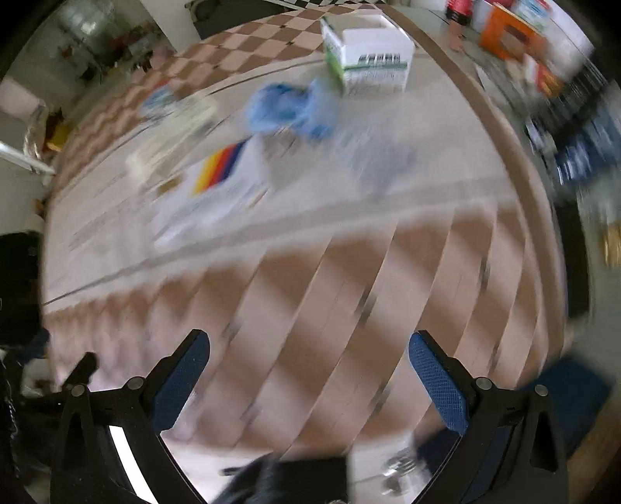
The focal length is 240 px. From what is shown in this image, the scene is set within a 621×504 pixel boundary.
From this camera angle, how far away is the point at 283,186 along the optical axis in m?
0.216

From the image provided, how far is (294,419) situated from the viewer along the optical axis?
18.7 centimetres

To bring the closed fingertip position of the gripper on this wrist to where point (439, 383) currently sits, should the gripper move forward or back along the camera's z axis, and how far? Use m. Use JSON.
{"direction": "back", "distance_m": 0.053}

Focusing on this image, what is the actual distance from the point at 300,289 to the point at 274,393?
3.90 inches

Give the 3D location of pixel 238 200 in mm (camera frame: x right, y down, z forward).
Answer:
(-69, -62, 220)

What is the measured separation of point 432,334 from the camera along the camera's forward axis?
0.183 meters

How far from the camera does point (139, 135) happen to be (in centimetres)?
26.6

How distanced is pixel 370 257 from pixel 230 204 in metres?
0.141

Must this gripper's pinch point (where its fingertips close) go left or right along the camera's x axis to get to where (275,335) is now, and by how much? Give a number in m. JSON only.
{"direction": "left", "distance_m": 0.031}

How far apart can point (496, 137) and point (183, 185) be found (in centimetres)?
37.7

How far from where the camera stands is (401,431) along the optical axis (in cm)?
17.3

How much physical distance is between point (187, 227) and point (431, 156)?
26.0cm

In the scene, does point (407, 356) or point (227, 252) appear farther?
point (227, 252)

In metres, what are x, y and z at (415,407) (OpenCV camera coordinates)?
(0.097, 0.131, 0.175)

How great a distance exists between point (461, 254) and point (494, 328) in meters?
0.082

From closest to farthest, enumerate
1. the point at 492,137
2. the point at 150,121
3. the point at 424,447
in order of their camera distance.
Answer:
the point at 424,447, the point at 492,137, the point at 150,121

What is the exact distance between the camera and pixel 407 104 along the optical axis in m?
0.212

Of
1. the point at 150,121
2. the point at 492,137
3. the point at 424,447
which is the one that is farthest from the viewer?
the point at 150,121

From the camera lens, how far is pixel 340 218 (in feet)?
0.675

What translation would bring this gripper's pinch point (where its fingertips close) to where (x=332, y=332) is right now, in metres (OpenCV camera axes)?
(0.018, 0.020, 0.065)

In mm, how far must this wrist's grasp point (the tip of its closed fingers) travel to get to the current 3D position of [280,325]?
78

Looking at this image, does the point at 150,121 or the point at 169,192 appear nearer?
the point at 169,192

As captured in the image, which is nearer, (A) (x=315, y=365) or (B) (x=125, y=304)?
(A) (x=315, y=365)

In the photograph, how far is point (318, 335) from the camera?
0.196m

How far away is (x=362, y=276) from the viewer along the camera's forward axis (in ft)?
0.647

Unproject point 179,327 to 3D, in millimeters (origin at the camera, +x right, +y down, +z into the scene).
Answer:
(-132, 64, 213)

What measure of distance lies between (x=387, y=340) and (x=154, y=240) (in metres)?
0.262
